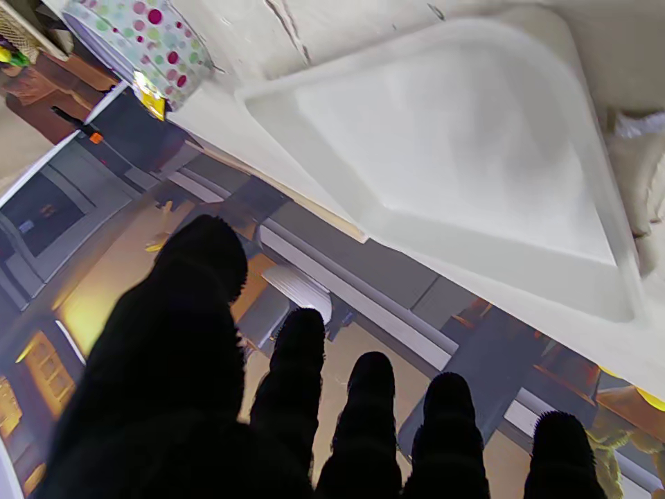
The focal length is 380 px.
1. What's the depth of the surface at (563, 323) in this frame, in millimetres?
Its depth is about 407 millimetres.
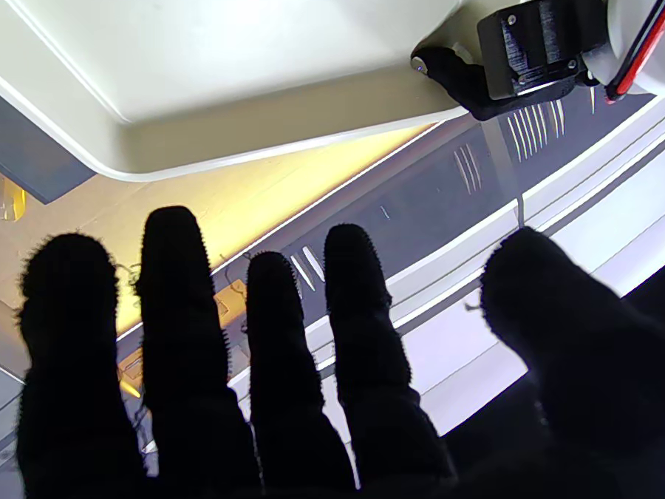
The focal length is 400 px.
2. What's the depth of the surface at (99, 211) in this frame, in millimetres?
Its depth is about 480 millimetres.
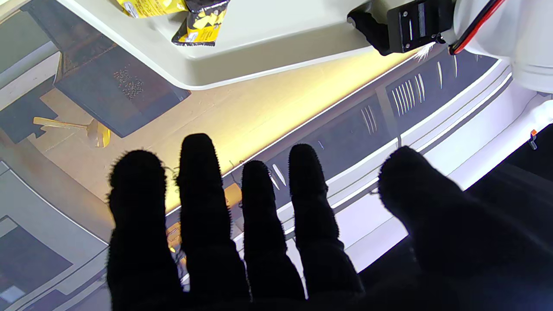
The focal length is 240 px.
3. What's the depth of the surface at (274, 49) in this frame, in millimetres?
Its depth is about 335 millimetres.
